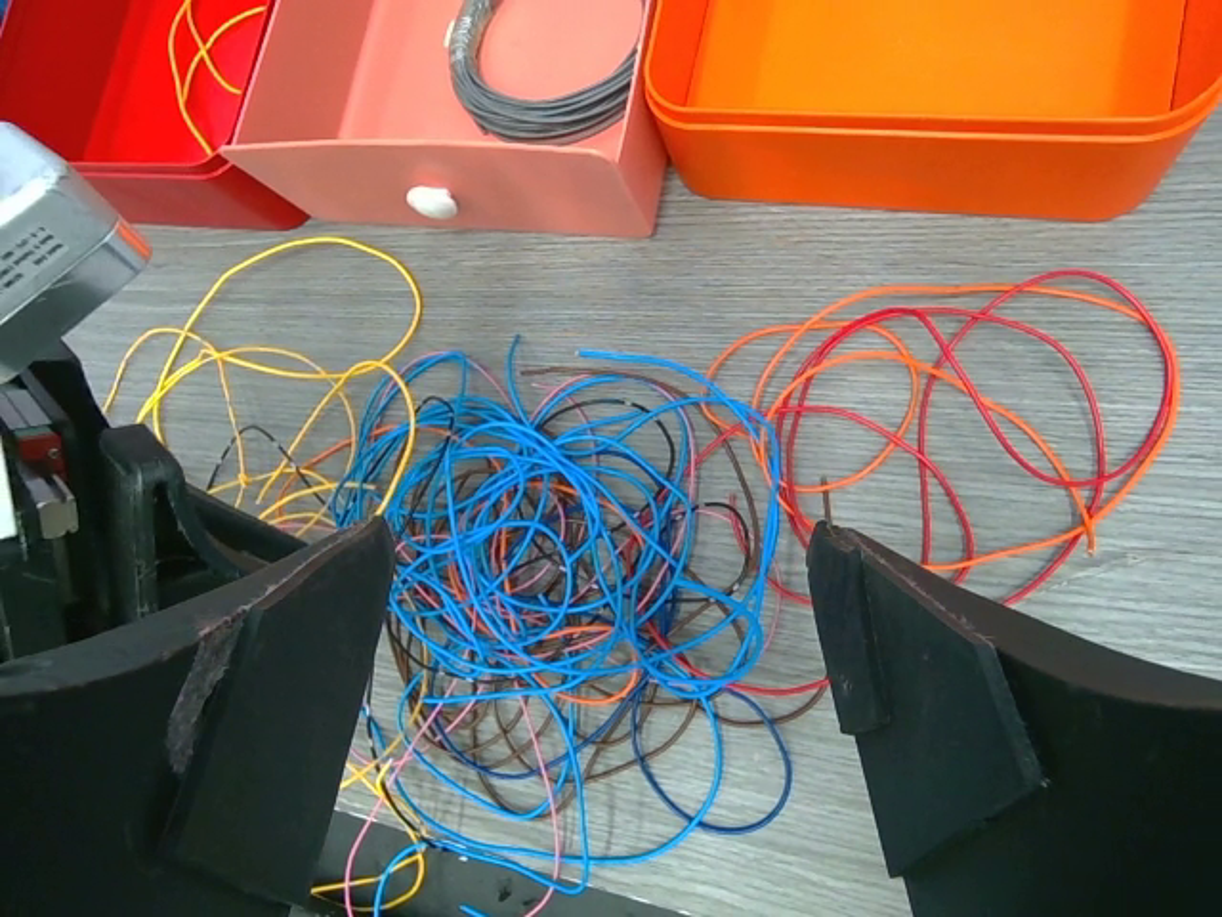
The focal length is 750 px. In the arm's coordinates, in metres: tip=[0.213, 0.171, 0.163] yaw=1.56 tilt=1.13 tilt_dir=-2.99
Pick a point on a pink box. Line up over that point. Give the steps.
Pink box: pixel (354, 123)
Spot straight below the gripper: (730, 588)
Offset right in the image ~ -0.186 m
Offset up in the image ~ 0.239 m
Image right, in the arm's axes = (cos(yaw), sin(yaw)) = (cos(1.56), sin(1.56)) = (0.011, 1.000)
Image up, in the arm's axes = (-sin(yaw), cos(yaw)) = (-1.000, 0.011)
Move = offset right * image right + offset up * image up = -0.186 * (0.011, 1.000) + 0.239 * (-1.000, 0.011) = (-0.241, -0.183) m
New position = tip + move = (0.213, 0.171) + (-0.241, -0.183) = (-0.028, -0.012) m
Distance to move = sqrt((-0.241)**2 + (-0.183)**2) = 0.303 m
Lined up before the move (within 0.02 m)? 0.303 >= 0.02, so no
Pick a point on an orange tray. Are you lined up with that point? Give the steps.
Orange tray: pixel (978, 125)
Spot straight below the gripper: (730, 588)
Offset right in the image ~ 0.093 m
Offset up in the image ~ 0.140 m
Image right, in the arm's axes = (cos(yaw), sin(yaw)) = (cos(1.56), sin(1.56)) = (0.011, 1.000)
Image up, in the arm's axes = (-sin(yaw), cos(yaw)) = (-1.000, 0.011)
Move = offset right * image right + offset up * image up = 0.093 * (0.011, 1.000) + 0.140 * (-1.000, 0.011) = (-0.139, 0.095) m
New position = tip + move = (0.213, 0.171) + (-0.139, 0.095) = (0.074, 0.266) m
Distance to move = sqrt((-0.139)**2 + 0.095**2) = 0.168 m
Lined up (within 0.02 m)? 0.168 >= 0.02, so no
